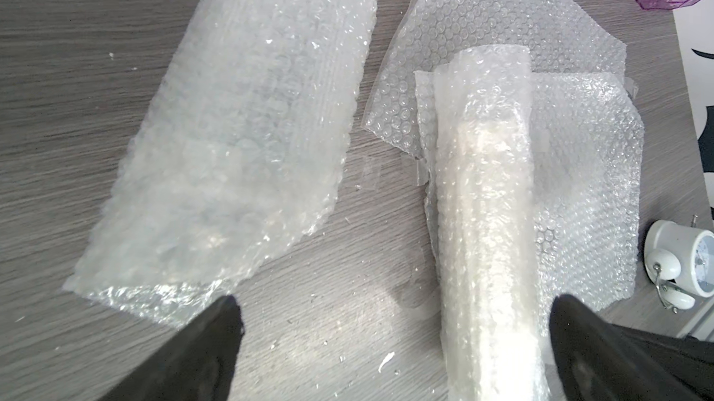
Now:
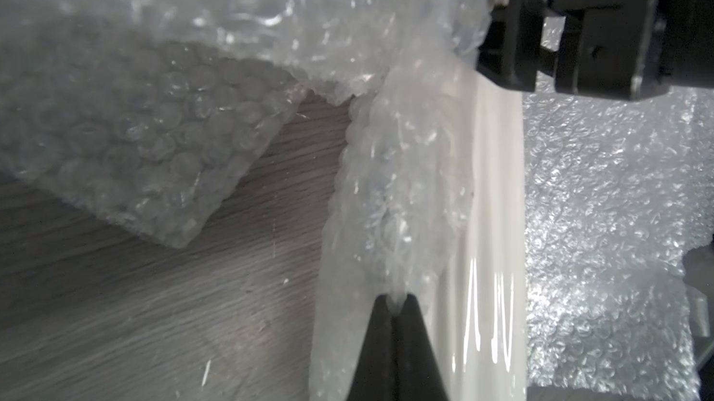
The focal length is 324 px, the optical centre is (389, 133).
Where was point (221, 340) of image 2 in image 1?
hidden
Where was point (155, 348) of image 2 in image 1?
hidden
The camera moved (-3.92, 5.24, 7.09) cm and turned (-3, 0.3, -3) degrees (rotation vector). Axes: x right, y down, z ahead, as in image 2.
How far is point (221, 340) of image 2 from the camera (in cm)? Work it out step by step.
Match in image 1: hidden, so can't triangulate
Depth by eye ≈ 13.0 cm
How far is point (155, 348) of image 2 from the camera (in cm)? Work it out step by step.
Match in image 1: hidden, so can't triangulate
Depth by eye ≈ 12.0 cm
